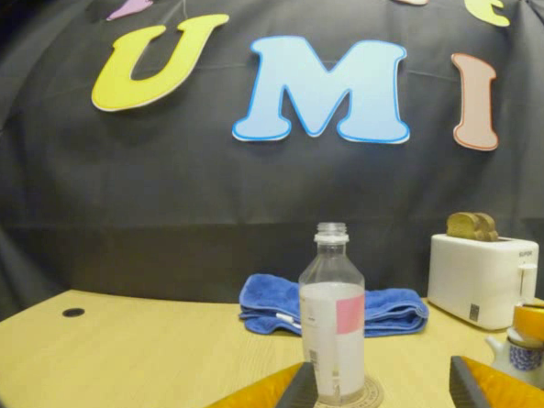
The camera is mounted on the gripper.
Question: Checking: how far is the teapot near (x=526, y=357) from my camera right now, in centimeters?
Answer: 16.6 cm.

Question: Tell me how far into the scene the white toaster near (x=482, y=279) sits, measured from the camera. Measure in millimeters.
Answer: 356 mm.

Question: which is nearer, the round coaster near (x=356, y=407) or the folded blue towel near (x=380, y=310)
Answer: The round coaster.

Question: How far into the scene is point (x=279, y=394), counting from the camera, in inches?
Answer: 4.0 in.

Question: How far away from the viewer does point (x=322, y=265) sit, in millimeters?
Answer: 248 mm.

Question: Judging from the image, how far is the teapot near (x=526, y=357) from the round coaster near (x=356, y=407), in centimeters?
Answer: 18.6 cm.

